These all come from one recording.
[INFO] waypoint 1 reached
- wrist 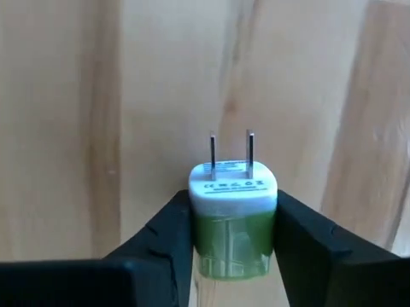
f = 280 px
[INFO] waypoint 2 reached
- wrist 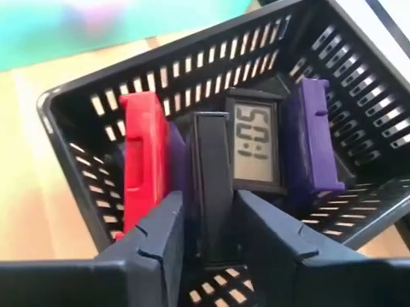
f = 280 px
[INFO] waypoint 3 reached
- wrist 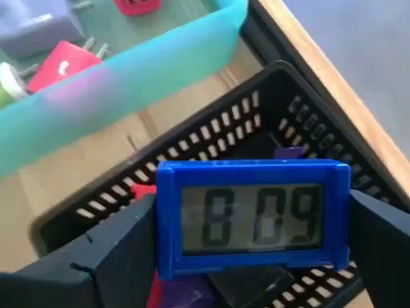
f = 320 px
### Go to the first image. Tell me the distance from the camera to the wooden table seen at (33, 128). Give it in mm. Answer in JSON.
{"answer_mm": 102}

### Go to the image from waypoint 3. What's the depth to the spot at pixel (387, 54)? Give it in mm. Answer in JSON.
{"answer_mm": 1107}

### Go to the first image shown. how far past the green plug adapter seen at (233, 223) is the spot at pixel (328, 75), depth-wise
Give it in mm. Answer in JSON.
{"answer_mm": 21}

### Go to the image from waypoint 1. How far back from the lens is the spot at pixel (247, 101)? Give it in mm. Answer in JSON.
{"answer_mm": 108}

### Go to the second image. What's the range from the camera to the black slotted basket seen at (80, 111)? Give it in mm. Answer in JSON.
{"answer_mm": 121}

